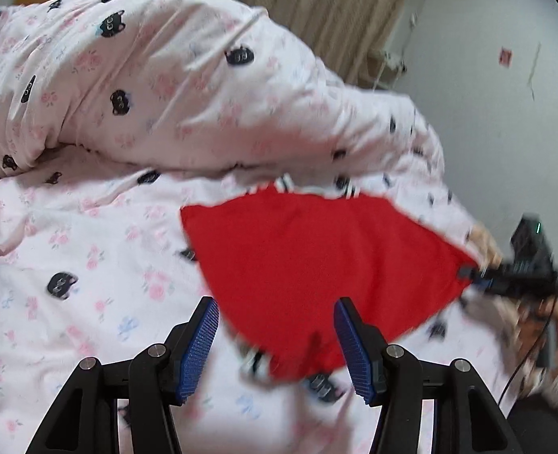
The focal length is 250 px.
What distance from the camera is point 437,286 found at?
0.248 metres

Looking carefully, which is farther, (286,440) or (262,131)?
(262,131)

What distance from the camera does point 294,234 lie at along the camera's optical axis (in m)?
0.242

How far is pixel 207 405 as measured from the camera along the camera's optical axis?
0.120 m

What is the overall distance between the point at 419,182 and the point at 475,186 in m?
0.993

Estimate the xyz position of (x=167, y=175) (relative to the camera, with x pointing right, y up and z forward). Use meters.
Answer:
(-0.139, 0.066, 0.283)

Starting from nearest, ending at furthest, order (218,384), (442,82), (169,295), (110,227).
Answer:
(218,384) → (169,295) → (110,227) → (442,82)

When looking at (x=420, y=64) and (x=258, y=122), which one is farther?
(x=420, y=64)

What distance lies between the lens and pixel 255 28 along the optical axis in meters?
0.221

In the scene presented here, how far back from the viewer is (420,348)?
0.644 ft

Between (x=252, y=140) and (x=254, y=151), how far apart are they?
0.018m

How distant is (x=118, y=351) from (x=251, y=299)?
108 millimetres

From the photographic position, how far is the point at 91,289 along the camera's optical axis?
0.153 meters

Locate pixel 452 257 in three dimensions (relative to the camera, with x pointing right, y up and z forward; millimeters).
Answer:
(247, -39, 287)

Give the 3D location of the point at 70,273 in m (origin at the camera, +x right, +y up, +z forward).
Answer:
(-0.180, -0.037, 0.154)

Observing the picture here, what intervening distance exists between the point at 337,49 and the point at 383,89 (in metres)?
0.511

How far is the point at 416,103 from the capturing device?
1491 millimetres

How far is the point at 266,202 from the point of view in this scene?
0.271 metres

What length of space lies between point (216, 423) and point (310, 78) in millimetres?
344

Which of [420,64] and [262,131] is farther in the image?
[420,64]

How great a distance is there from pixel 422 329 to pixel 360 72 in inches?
85.25

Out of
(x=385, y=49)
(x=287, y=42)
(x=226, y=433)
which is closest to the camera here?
(x=226, y=433)

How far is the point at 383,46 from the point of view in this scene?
5.263 ft
